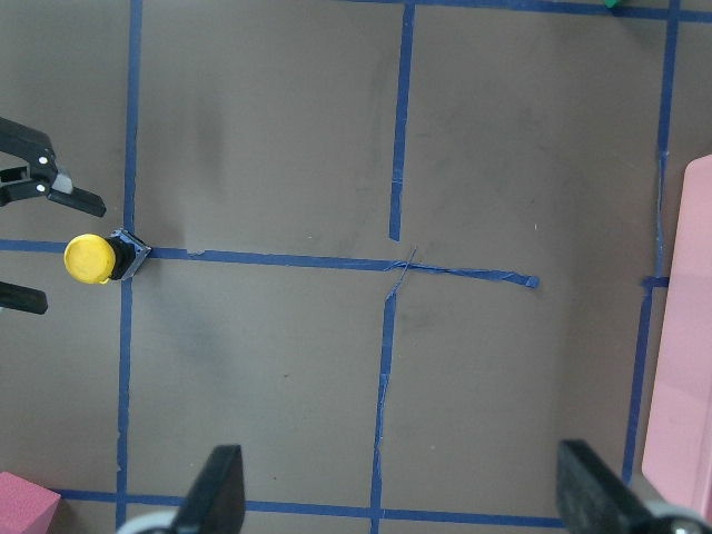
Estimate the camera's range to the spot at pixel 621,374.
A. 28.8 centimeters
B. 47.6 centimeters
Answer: B
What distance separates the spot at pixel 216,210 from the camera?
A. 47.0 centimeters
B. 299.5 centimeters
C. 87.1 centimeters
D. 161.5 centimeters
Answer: A
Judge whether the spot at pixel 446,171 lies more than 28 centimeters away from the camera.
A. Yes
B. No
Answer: A
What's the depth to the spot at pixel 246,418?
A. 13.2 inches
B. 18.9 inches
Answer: B
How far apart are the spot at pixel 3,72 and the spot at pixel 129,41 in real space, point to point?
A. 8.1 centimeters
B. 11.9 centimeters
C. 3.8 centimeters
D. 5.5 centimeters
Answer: B
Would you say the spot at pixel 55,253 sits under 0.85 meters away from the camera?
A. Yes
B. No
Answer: A
